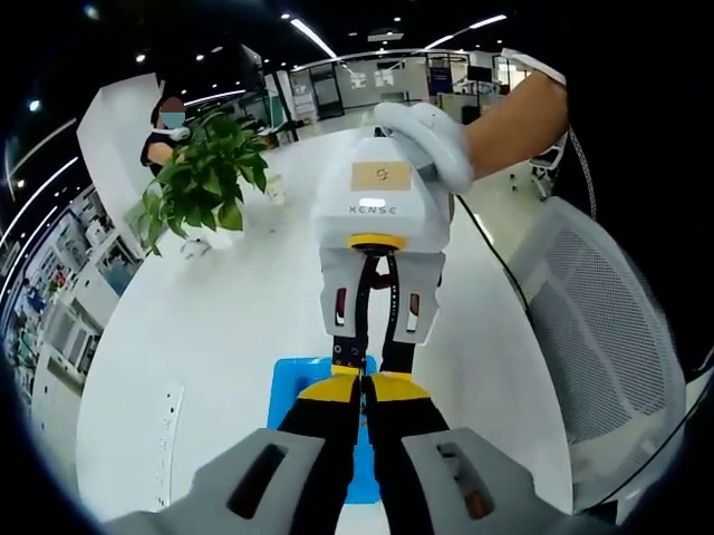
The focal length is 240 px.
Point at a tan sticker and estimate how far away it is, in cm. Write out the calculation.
Position in the image: (382, 174)
Opposite edges: (351, 176), (411, 176)
Apparent size = 411 - 351 = 60 px
Actual size: about 2.5 cm
Depth = focal length * actual size / apparent size = 240 * 2.5 / 60 = 10.0 cm
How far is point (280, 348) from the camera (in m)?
0.331
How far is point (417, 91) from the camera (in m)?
4.473
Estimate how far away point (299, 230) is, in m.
0.559
